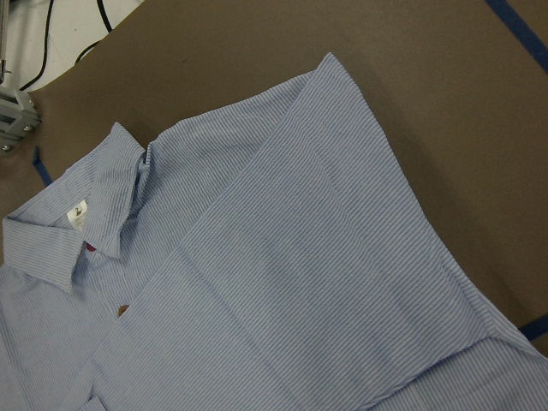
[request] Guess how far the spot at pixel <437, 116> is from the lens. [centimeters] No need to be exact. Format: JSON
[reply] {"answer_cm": 28}
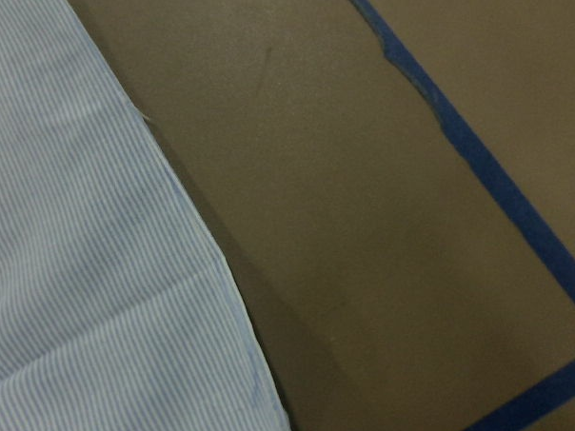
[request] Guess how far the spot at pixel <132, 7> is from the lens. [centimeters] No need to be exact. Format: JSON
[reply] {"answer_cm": 21}
